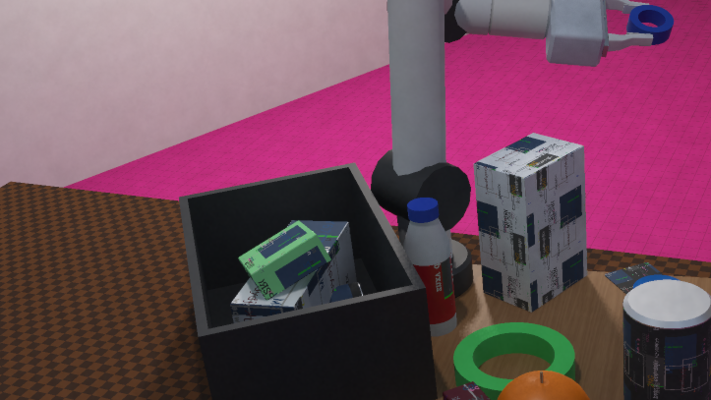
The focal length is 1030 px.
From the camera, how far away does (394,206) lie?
1079 millimetres

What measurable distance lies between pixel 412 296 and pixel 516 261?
0.623ft

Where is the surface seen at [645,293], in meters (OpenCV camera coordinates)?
(0.244, 0.079, 0.867)

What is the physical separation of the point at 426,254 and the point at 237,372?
22.5 centimetres

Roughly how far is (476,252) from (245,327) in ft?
1.302

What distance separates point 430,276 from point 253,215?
0.798 feet

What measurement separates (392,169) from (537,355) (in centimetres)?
24.3

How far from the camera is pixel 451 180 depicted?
1060 millimetres

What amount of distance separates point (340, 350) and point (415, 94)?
27.3cm

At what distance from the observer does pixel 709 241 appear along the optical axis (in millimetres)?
2462

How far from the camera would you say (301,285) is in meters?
0.972

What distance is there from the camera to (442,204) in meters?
1.062

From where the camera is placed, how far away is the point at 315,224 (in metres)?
1.085

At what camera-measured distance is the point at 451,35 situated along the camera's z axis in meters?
1.215

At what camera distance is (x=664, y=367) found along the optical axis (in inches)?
33.08

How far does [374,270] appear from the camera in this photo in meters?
1.123

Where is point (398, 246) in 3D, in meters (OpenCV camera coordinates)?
(0.041, 0.044, 0.975)

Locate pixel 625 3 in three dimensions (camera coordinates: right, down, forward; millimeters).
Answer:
(323, -235, 1235)
